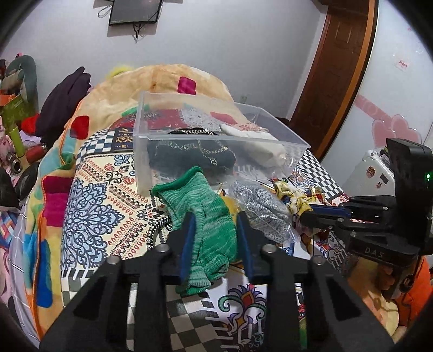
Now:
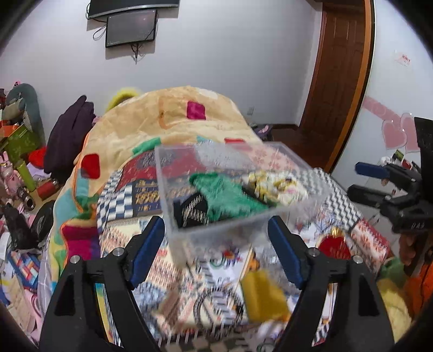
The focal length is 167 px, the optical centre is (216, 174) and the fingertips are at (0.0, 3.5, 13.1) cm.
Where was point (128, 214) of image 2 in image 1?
[106, 149]
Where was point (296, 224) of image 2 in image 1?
[271, 178]
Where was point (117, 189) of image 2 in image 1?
[100, 137]
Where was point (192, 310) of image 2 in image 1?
[147, 236]
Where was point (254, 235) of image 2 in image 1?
[225, 178]
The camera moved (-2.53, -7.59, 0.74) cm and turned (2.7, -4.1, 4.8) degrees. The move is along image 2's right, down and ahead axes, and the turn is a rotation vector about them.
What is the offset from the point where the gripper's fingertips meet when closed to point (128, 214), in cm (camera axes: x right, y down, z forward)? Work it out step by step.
In image 1: (106, 149)
Lens distortion: too large to triangulate
Estimated depth ≈ 22.9 cm
Right of the camera ≈ -13.8 cm
Down from the camera ≈ 6.1 cm
From the fingertips = (right, down, depth) − fingertips = (-13.8, 6.1, 22.9) − (0.0, 3.5, 13.1) = (-13.8, 2.6, 9.8) cm
Would the fingertips close on that exact spot? no
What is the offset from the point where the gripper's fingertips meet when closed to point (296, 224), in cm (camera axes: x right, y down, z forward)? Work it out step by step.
In image 1: (271, 178)
Lens distortion: too large to triangulate
Estimated depth ≈ 25.0 cm
Right of the camera ≈ 13.4 cm
Down from the camera ≈ 8.3 cm
From the fingertips = (right, down, depth) − fingertips = (13.4, 8.3, 25.0) − (0.0, 3.5, 13.1) = (13.4, 4.8, 11.9) cm
Would the fingertips close on that exact spot? no
